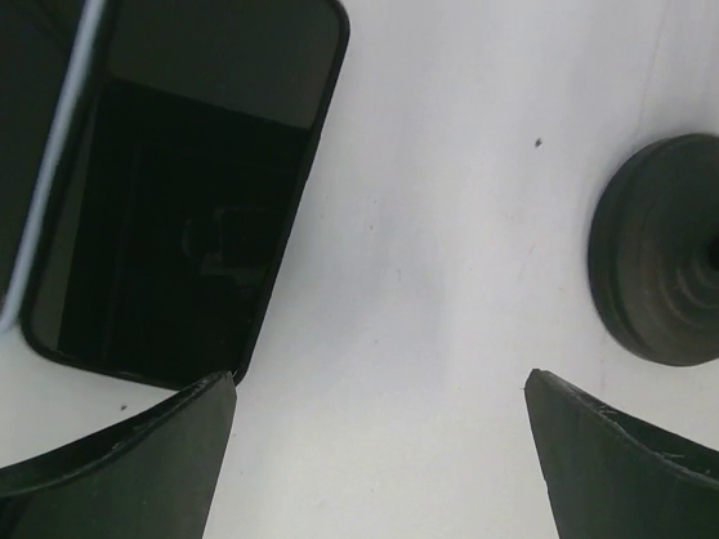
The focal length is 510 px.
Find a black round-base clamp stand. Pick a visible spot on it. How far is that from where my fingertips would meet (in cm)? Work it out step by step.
Where the fingertips would meet: pixel (378, 373), depth ≈ 14.9 cm
Black round-base clamp stand: pixel (691, 248), depth ≈ 22.7 cm
Forward = object depth - fingertip depth = 22.7 - 14.9 = 7.8 cm
Right of the fingertips ≈ 14.1 cm
Down from the fingertips ≈ -4.7 cm
Straight-line distance = √(forward² + right² + down²) = √(7.8² + 14.1² + (-4.7)²) = 16.8 cm
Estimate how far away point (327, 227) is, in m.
0.194
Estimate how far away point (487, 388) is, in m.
0.226
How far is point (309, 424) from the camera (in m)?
0.204
